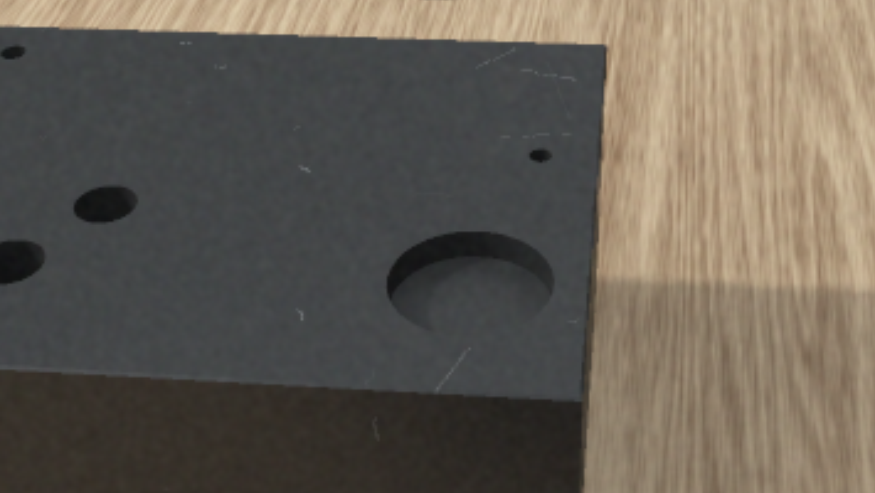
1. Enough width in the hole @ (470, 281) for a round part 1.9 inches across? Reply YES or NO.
NO.
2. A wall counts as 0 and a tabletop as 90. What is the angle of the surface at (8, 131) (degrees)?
Approximately 90 degrees.
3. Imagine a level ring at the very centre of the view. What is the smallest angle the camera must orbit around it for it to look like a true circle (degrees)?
Approximately 53 degrees.
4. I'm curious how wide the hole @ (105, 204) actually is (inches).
Approximately 0.5 inches.
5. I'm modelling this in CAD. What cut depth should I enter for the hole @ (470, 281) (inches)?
Approximately 0.2 inches.
